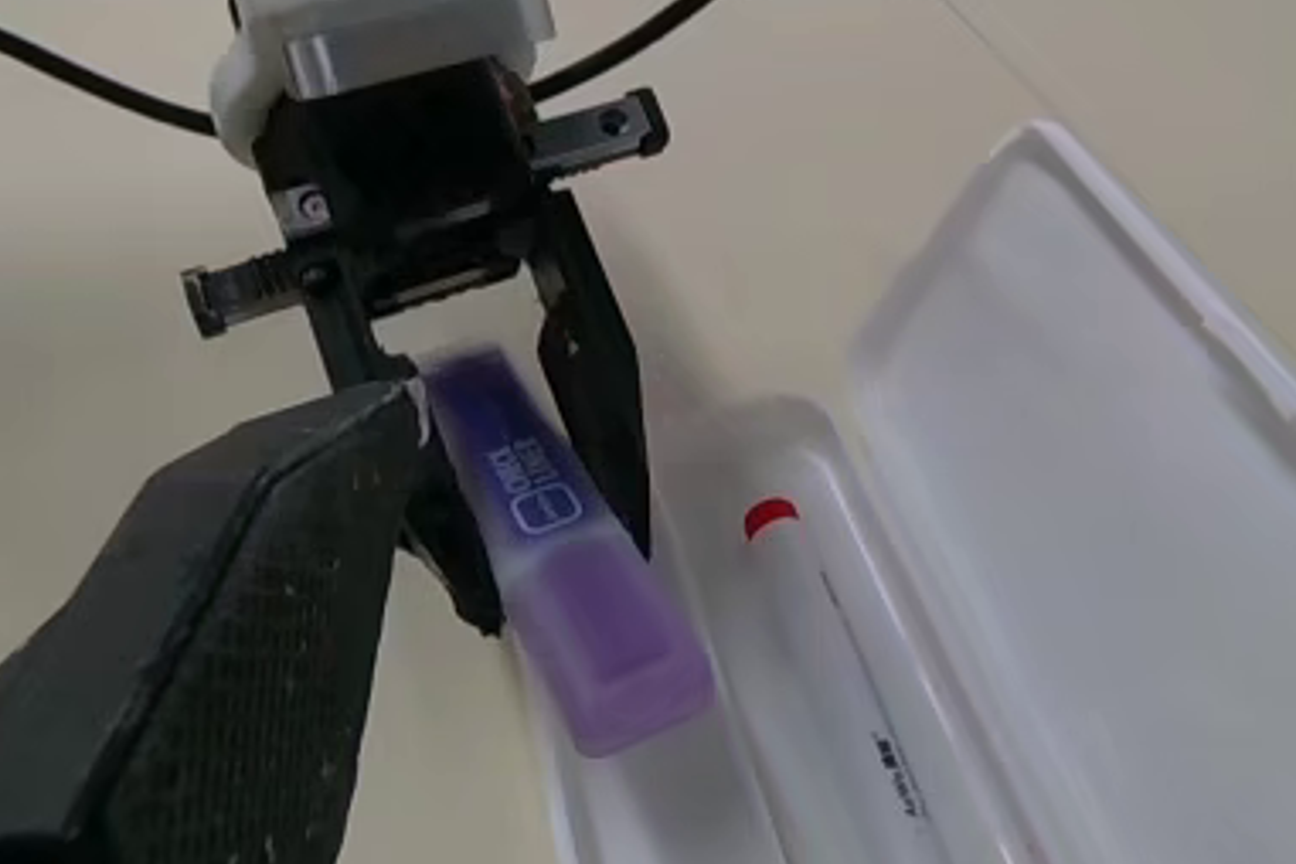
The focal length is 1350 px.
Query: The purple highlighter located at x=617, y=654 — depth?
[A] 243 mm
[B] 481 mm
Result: [A] 243 mm
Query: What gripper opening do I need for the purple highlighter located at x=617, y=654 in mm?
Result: 25 mm
